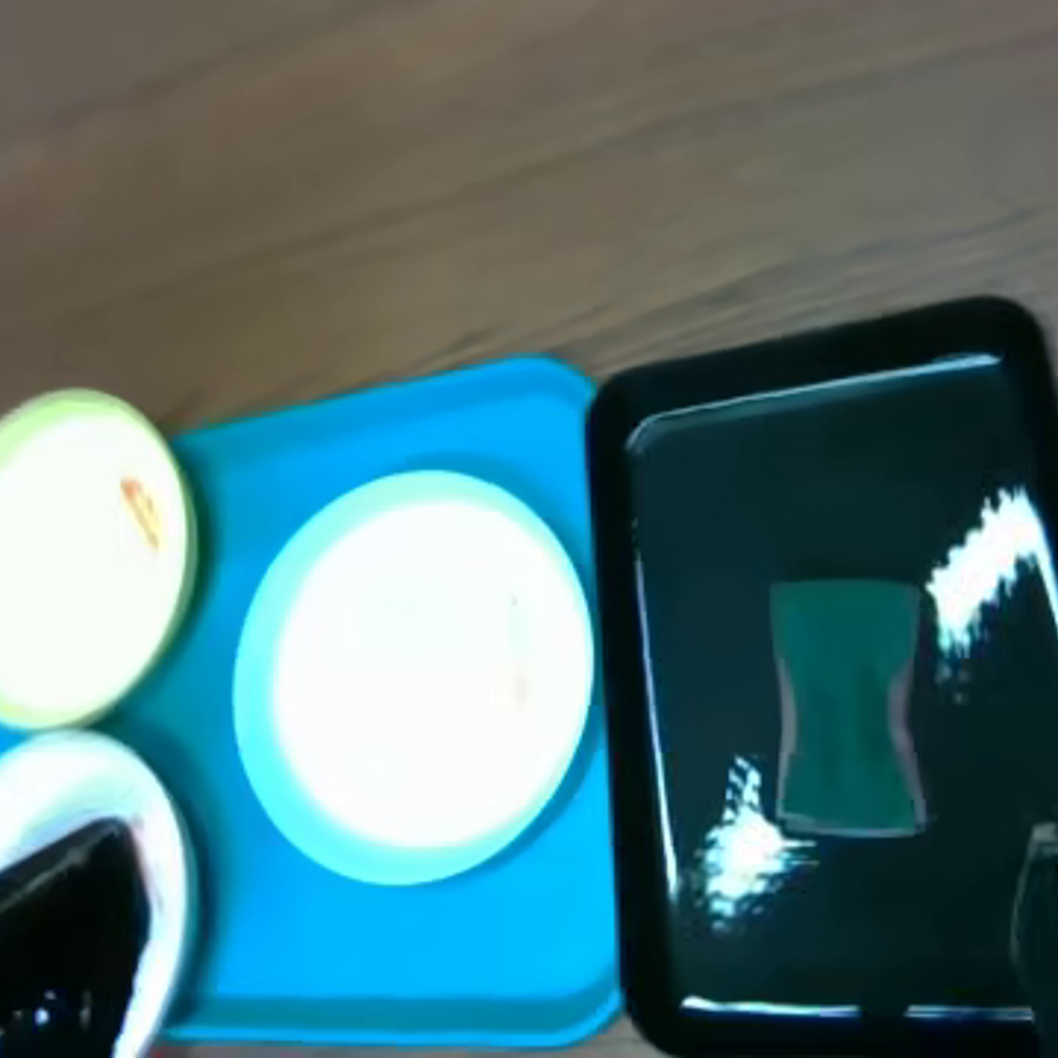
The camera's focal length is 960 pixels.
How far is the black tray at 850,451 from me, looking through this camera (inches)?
16.1 in or so.
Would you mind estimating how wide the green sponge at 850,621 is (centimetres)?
4.5 cm wide.
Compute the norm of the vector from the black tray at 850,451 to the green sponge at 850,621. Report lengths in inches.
About 3.2 in apart.
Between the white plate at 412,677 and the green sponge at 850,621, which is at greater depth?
The white plate is further away.
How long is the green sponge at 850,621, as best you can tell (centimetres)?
I'd guess 9.6 cm.
